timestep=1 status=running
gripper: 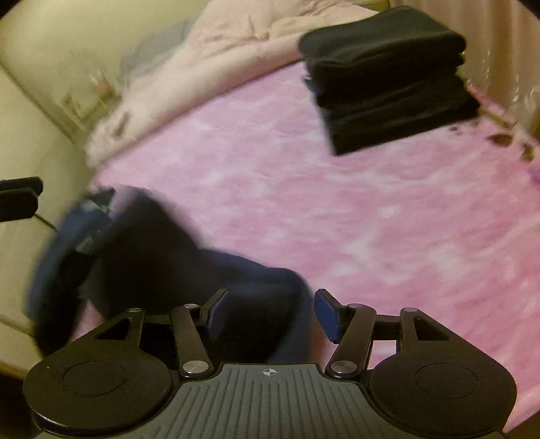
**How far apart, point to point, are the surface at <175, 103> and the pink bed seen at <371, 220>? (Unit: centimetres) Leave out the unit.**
83.8

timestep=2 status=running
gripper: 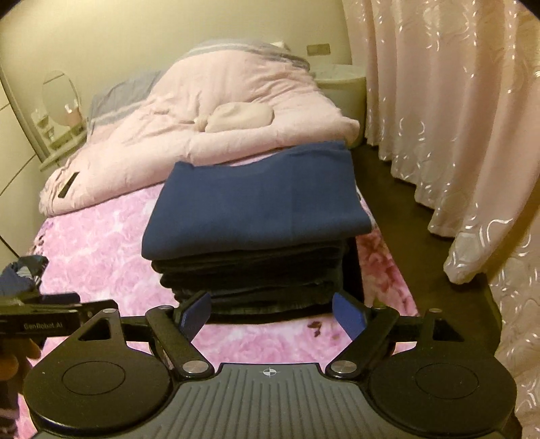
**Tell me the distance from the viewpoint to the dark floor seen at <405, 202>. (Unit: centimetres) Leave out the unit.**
122.8

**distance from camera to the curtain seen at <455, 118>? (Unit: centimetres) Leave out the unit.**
71.5

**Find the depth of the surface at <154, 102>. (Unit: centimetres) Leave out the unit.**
101.7

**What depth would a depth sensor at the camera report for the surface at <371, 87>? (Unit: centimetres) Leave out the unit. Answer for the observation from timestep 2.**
121.1

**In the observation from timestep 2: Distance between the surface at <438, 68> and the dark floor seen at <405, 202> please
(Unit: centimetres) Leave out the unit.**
76.2

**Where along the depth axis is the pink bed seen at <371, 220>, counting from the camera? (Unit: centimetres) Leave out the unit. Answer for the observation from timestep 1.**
39.6

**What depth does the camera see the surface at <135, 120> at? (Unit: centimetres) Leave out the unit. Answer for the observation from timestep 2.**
99.4

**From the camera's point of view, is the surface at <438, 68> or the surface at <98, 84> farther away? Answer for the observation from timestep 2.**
surface at <98, 84>

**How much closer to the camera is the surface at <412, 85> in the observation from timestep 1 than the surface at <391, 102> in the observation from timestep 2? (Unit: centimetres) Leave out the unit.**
78.3

